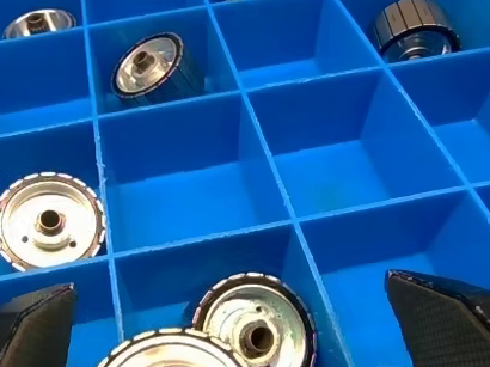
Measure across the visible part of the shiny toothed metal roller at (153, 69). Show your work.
Real size ≈ 3.6 cm
Edges: (112, 80), (192, 60)
Size in pixels = sqrt((192 - 112)^2 + (80 - 60)^2) = 82 px
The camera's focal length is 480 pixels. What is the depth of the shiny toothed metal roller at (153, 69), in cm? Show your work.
Depth = focal length * real size / size in pixels = 480 * 3.6 / 82 = 21.1 cm
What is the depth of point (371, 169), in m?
0.197
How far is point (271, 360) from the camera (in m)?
0.137
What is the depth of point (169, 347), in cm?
11.6
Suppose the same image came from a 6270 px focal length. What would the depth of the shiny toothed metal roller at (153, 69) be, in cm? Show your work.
Depth = focal length * real size / size in pixels = 6270 * 3.6 / 82 = 275.3 cm
